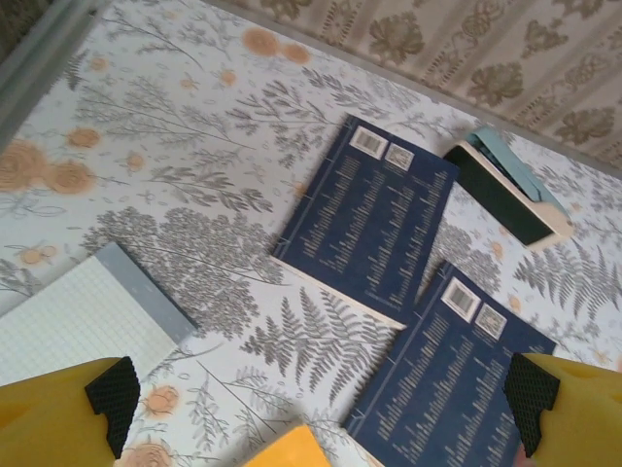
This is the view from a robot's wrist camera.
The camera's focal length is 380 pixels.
<question>What's the distance to the squared notepad at 78,316 from the camera position? Answer in inches.</question>
<answer>It's roughly 10.1 inches from the lens.</answer>
<question>Kindly provide the distance between point 198,334 and the squared notepad at 78,316. Answer in inches.</question>
<answer>Estimated: 3.2 inches.</answer>
<question>Is point 346,37 set back farther from the camera than point 477,249? Yes or no?</question>
<answer>yes</answer>
<question>Estimate how far from the lens point 198,334 is. Answer in inches.</question>
<answer>That's 11.2 inches.</answer>
<question>If you measured straight from point 189,303 to point 346,37 with a ruler, what would you get? Answer in inches.</question>
<answer>It's about 14.3 inches.</answer>
<question>I'm checking: point 140,317 further than 19 inches from the camera? Yes or no?</question>
<answer>no</answer>
